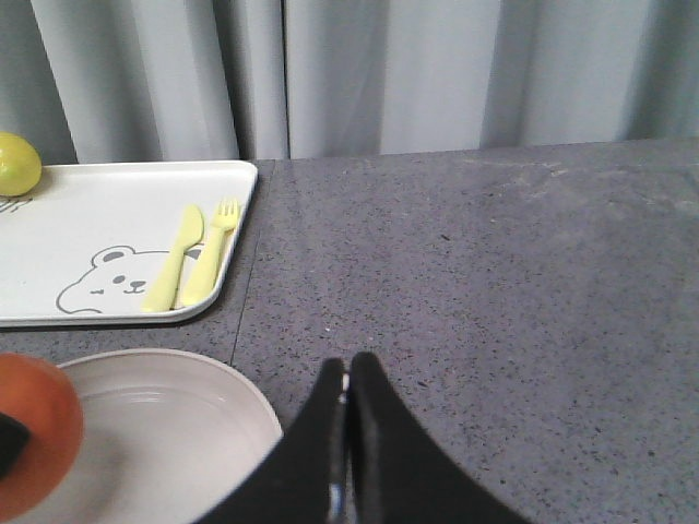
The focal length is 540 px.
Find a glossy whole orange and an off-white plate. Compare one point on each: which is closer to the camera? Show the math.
Glossy whole orange: pixel (39, 403), depth ~ 23.3 cm
Off-white plate: pixel (178, 426), depth ~ 31.9 cm
Compare the depths: 23.3 < 31.9
Closer to the camera: glossy whole orange
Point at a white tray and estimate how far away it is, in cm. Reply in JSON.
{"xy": [93, 231], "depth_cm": 50.5}
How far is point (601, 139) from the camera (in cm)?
66.0
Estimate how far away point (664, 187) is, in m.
0.548
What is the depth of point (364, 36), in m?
0.598
